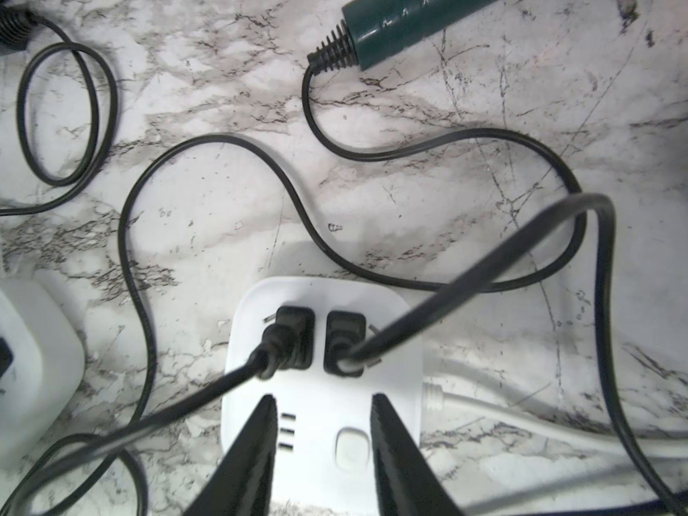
Q1. The spot at (408, 418) is how far from the camera in cm?
A1. 13.4 cm

Q2. I want to know how far the spot at (593, 378) is from the camera. In cm, please.
A2. 15.4 cm

Q3. Which lies at a shorter distance from the camera: the spot at (447, 109) or the spot at (227, 463)?
A3. the spot at (227, 463)

Q4. Distance of the spot at (653, 120) from the lens in cm?
A4. 16.5 cm

Q5. How far back from the lens is the white socket block at pixel (324, 294) in cm?
A5. 14.6 cm

